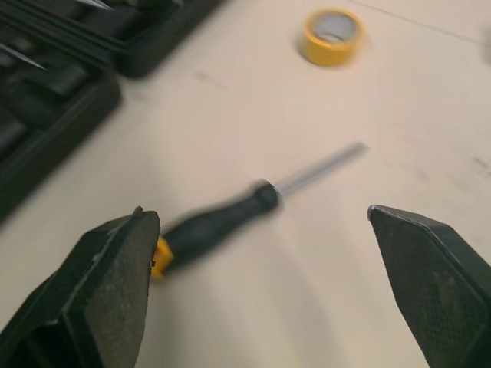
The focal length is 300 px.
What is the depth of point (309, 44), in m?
0.226
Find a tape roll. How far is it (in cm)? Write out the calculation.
Position in the image: (333, 31)
Edges: (304, 37), (362, 37)
Apparent span = 362 - 304 = 58 px
Real span ≈ 4.3 cm
Distance from the camera = focal length * real span / apparent span = 300 * 4.3 / 58 = 22.2 cm
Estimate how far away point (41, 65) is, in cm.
21.6
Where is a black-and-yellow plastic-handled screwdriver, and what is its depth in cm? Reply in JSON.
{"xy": [192, 238], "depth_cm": 15.2}
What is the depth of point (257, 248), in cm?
16.5
